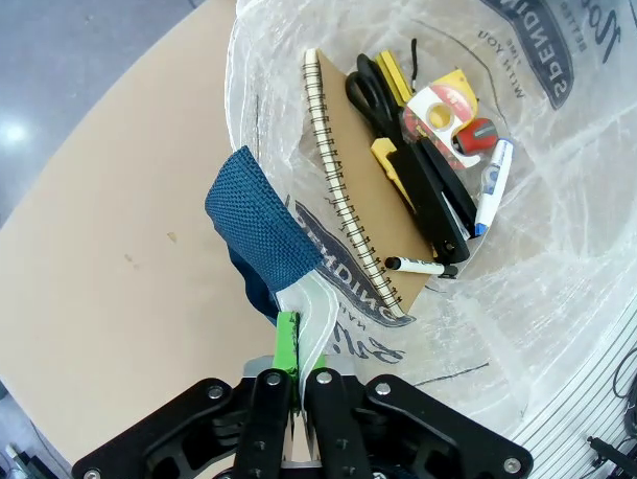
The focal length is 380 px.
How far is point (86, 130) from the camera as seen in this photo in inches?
14.95

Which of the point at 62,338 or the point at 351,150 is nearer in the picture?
the point at 351,150

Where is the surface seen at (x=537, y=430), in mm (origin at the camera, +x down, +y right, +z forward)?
(350, 405, 553)

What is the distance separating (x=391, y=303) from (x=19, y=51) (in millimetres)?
1978

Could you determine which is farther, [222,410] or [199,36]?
[199,36]

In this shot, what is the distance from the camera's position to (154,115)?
0.381 metres

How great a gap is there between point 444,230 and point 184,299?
0.276 meters

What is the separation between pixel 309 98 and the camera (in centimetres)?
25.4

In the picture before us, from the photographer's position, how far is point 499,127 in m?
0.333

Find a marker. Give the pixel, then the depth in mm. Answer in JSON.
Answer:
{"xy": [422, 267], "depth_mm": 311}

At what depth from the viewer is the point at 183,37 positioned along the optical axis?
0.378m

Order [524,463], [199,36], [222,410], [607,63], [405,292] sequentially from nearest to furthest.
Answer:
1. [524,463]
2. [222,410]
3. [607,63]
4. [405,292]
5. [199,36]

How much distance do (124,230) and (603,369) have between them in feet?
2.707

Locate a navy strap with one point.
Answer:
(259, 235)

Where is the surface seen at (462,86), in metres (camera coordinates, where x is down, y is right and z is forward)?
(-0.151, 0.142, 0.335)

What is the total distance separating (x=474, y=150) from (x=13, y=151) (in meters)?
1.754

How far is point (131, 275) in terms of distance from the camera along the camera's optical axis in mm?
387

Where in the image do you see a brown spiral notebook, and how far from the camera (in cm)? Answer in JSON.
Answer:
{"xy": [363, 188], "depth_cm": 29.8}

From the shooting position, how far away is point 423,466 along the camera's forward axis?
91 mm

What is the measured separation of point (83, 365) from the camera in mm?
390
